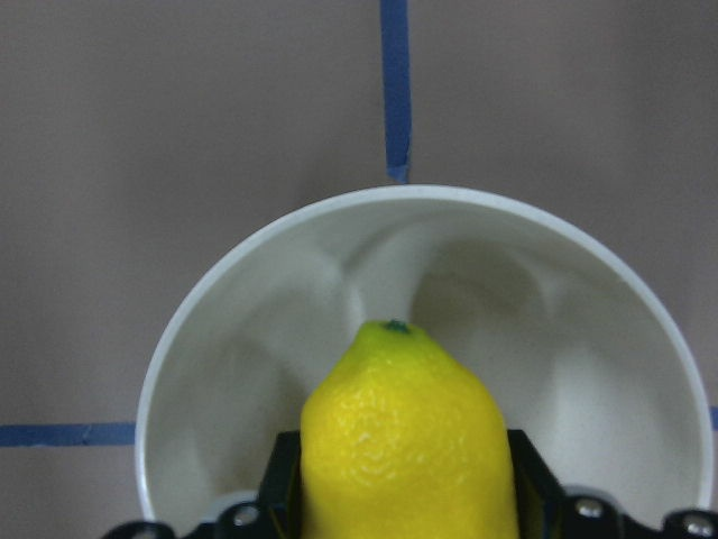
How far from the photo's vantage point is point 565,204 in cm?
19.1

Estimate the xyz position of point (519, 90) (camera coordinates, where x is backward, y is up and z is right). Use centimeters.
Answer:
(-18.7, 6.4, 5.7)

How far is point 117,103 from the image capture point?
19.9 cm

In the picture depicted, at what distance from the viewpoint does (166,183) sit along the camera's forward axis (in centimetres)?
20.2

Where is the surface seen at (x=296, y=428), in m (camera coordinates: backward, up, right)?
(-0.196, -0.059, -0.024)

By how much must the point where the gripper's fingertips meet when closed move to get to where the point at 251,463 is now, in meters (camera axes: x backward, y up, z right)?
(-0.020, -0.009, -0.050)

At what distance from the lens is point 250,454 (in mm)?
180

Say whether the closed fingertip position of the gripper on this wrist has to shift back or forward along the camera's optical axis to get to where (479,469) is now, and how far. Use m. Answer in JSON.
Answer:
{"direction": "back", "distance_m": 0.032}

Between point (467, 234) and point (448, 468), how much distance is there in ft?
0.27

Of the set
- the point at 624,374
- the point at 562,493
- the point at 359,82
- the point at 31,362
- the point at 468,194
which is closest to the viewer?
the point at 562,493

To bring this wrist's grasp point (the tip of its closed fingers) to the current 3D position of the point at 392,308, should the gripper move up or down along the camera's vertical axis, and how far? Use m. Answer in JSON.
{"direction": "up", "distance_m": 0.043}

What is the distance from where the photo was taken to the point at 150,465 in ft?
0.48

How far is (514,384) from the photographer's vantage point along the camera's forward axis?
20.1cm

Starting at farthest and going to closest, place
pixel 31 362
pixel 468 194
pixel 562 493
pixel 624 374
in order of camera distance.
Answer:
pixel 31 362, pixel 624 374, pixel 468 194, pixel 562 493

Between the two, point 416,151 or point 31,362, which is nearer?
point 416,151

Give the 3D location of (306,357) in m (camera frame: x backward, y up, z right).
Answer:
(-0.195, -0.033, -0.020)

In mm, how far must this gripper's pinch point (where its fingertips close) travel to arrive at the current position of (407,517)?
38

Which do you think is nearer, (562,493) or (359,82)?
(562,493)

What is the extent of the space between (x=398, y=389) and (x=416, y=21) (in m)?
0.13

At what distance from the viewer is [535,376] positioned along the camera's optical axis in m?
0.20

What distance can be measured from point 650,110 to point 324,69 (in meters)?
0.12

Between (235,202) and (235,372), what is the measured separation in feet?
0.22

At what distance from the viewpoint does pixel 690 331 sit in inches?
7.64

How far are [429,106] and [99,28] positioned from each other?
0.13m

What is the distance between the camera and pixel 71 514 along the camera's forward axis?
0.23 meters

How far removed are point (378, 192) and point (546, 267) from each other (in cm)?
7.0

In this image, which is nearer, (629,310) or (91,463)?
(629,310)
